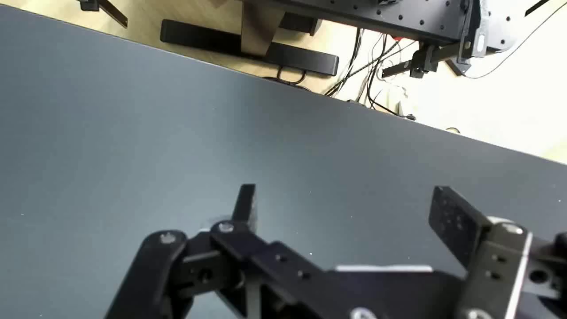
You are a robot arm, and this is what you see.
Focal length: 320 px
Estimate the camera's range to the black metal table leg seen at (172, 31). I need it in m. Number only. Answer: 1.096
